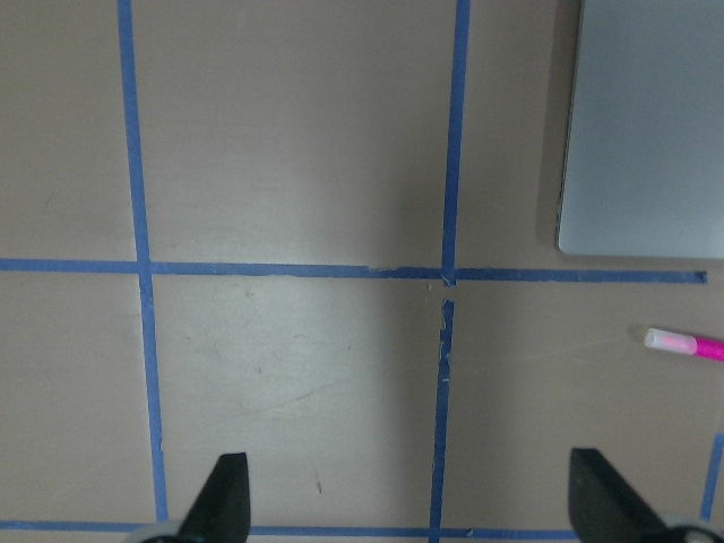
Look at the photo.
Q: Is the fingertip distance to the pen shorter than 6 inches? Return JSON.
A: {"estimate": false}
